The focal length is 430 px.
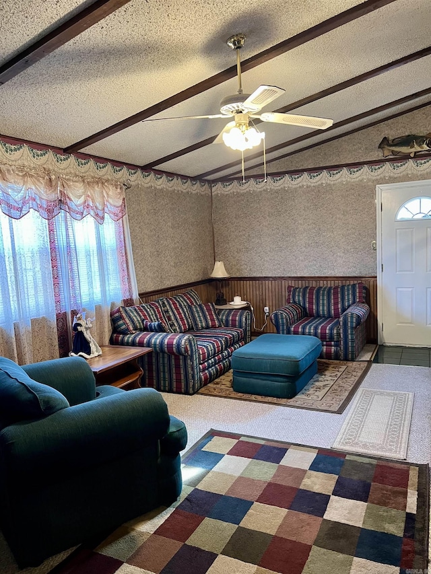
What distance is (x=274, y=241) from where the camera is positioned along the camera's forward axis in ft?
21.0

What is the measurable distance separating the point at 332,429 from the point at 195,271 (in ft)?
11.4

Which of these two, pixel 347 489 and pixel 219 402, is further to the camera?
pixel 219 402

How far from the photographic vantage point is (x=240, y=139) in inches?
118

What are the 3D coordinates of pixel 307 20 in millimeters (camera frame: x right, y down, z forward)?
(619, -1795, 2912)

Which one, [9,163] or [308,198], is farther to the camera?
[308,198]

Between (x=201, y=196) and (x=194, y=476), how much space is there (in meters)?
4.55

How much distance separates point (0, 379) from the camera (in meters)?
2.13

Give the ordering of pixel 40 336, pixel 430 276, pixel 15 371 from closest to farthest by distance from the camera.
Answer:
pixel 15 371 < pixel 40 336 < pixel 430 276

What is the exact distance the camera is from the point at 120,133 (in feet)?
13.3

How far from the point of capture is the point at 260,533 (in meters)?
2.14

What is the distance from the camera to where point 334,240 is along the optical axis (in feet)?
19.8

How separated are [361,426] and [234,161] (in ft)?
12.8

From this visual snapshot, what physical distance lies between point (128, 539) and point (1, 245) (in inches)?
93.2

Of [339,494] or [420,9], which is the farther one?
[420,9]

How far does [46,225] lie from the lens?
3822mm

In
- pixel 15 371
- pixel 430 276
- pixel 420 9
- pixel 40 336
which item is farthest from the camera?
pixel 430 276

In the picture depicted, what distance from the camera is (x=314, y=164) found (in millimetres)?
6035

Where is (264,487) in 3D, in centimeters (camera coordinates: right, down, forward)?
(29, 118, 254)

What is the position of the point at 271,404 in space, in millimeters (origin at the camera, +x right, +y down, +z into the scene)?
(494, 1048, 3846)

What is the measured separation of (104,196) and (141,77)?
1557 mm

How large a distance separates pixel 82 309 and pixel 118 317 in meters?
0.41

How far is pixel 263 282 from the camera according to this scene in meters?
6.54
